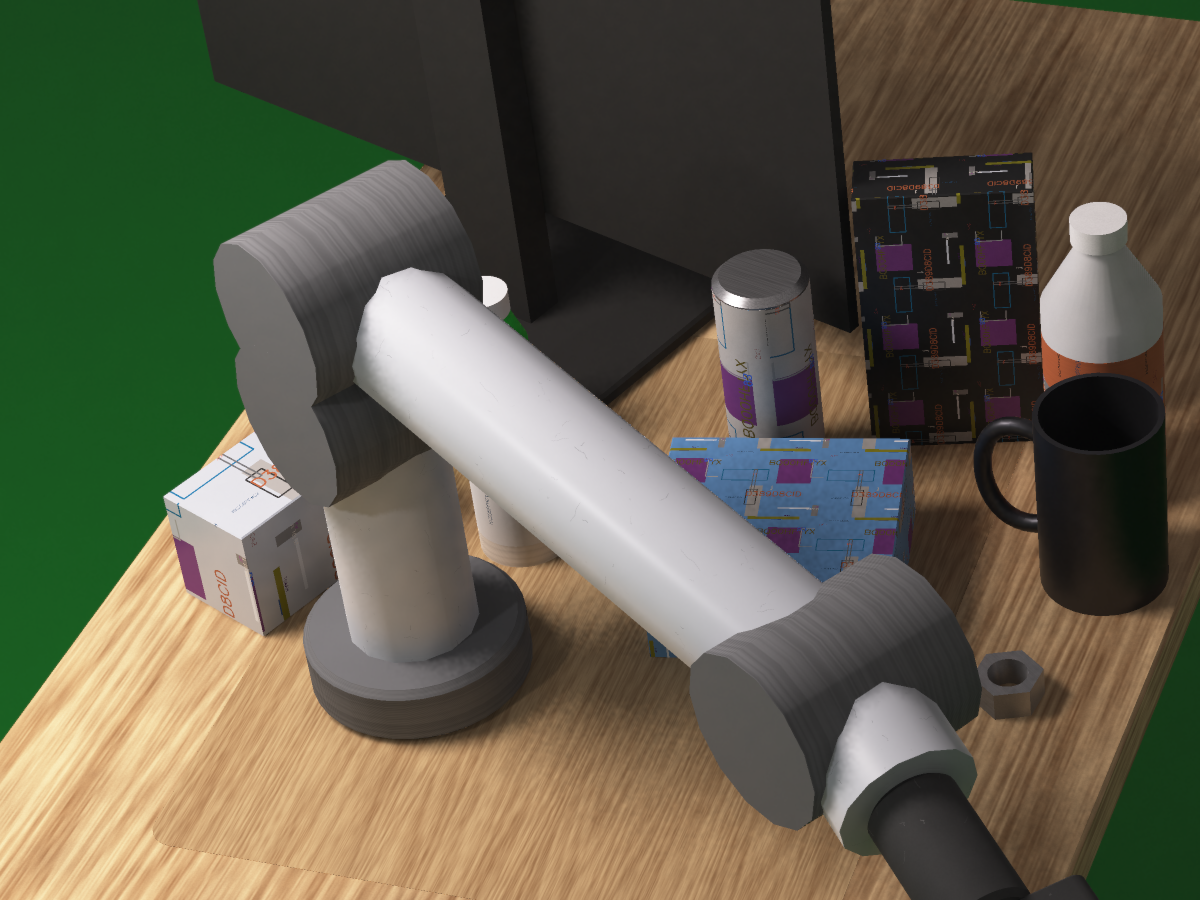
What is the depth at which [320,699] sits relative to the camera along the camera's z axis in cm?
191.8

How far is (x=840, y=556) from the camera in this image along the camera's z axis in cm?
189.5

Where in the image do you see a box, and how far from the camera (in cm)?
[948, 294], 197.2 cm

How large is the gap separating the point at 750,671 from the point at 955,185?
42.1cm

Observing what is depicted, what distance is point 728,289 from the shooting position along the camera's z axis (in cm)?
195.0

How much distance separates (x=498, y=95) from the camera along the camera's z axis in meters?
2.06

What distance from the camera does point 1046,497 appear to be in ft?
6.18

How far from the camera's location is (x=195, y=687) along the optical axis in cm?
195.1

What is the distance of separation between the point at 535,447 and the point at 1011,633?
0.34 m

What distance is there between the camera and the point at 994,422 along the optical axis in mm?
1904

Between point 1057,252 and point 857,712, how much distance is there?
0.62 m

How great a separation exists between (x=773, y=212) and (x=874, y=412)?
0.422ft

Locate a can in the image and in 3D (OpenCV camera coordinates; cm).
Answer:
(767, 346), at (9.0, -5.6, 195.5)

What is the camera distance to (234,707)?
1.94 meters

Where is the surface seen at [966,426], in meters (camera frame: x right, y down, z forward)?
(0.204, -0.013, 2.029)

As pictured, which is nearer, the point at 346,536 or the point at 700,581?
the point at 700,581

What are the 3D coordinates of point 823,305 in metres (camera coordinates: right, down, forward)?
(0.123, -0.080, 2.008)

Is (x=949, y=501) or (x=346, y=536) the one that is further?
(x=949, y=501)
